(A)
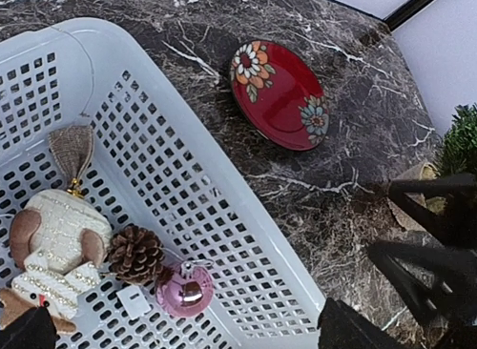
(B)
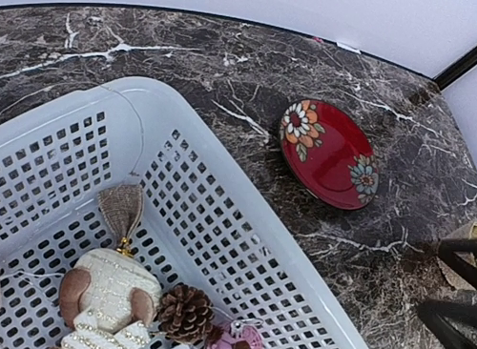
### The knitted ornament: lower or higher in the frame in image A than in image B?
higher

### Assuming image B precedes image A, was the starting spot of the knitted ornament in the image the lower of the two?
yes

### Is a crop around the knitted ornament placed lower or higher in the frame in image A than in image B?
higher

